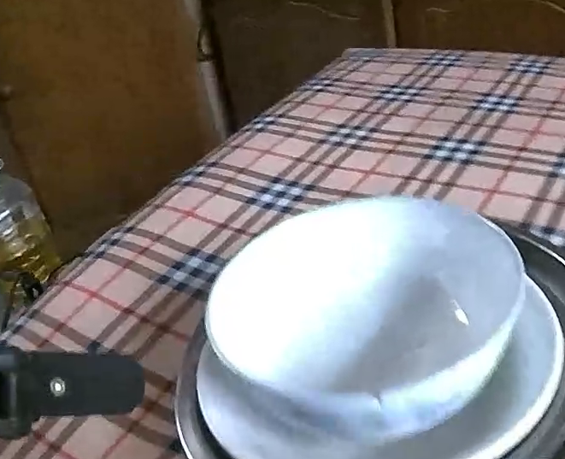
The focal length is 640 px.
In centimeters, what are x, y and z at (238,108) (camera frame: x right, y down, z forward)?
(-8.8, -23.1, 121.6)

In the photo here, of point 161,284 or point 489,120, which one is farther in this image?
point 489,120

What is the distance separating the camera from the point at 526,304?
0.239 metres

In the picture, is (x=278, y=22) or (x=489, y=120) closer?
(x=489, y=120)

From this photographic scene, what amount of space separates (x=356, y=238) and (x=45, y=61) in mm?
1006

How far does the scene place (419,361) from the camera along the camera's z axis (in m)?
0.273

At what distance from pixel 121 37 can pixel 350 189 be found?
2.650ft

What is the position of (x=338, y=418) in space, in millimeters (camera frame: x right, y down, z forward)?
(18, 63, 208)

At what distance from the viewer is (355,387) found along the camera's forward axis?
0.277m

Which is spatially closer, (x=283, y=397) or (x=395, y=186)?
(x=283, y=397)

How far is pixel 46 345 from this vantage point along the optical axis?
1.260ft

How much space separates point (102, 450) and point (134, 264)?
0.155m

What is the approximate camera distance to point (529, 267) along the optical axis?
31.4cm

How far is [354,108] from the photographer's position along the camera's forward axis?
1.959ft

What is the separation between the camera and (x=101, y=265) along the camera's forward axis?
445 mm

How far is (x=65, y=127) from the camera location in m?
1.189

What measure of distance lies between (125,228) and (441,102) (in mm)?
303
